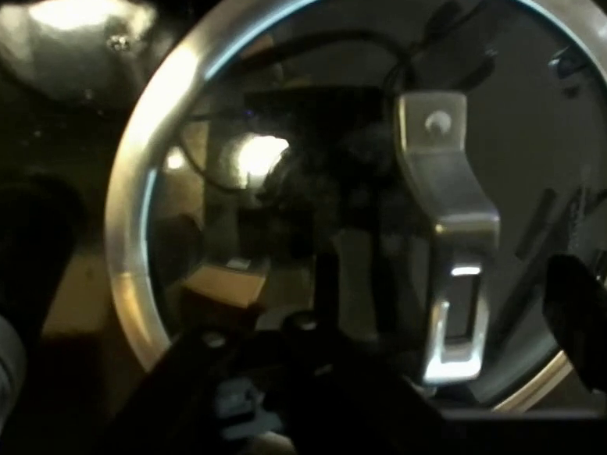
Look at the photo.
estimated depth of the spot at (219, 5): 14.5cm.
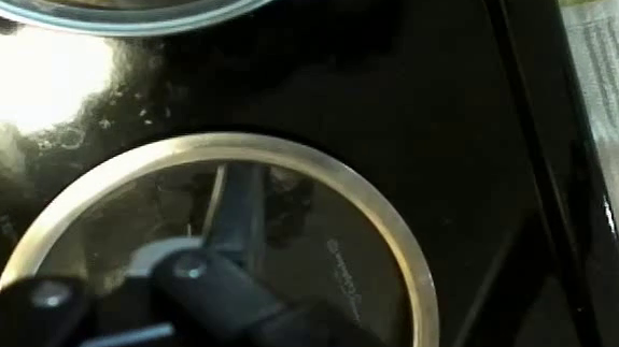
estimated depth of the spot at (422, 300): 33.1cm.
